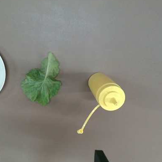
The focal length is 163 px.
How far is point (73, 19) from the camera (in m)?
0.47
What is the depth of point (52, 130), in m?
0.59
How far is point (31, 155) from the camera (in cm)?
62.4
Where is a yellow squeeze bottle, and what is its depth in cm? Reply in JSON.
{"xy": [106, 91], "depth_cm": 37.0}
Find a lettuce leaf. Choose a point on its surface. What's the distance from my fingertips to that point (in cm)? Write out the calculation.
Where the fingertips would meet: at (48, 154), depth ≈ 16.4 cm
Lettuce leaf: at (42, 82), depth ≈ 51.4 cm
Forward = object depth − fingertip depth = 51.4 − 16.4 = 35.0 cm
Right of the fingertips ≈ -4.2 cm
Down from the fingertips ≈ -10.1 cm
Distance = √(forward² + right² + down²) = √(35.0² + (-4.2)² + (-10.1)²) = 36.7 cm
